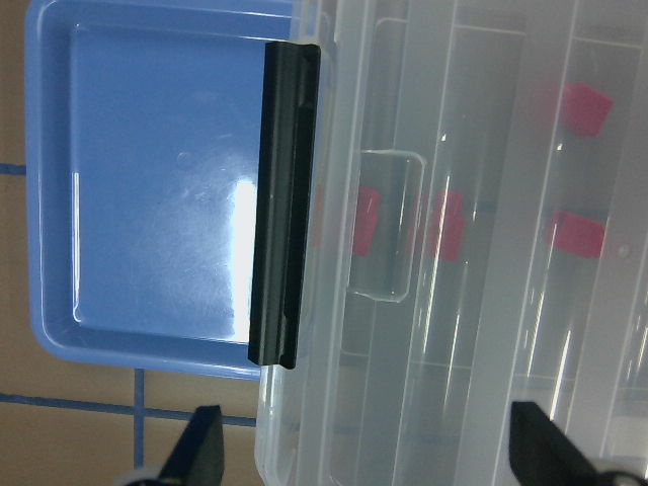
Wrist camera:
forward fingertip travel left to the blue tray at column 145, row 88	275 millimeters
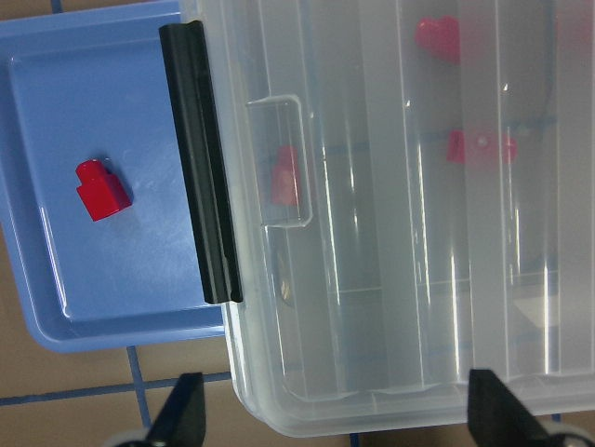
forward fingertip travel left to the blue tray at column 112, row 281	302 millimeters
